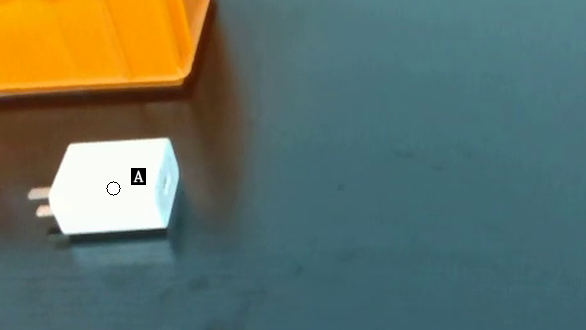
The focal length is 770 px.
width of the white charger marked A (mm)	69
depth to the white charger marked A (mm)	404
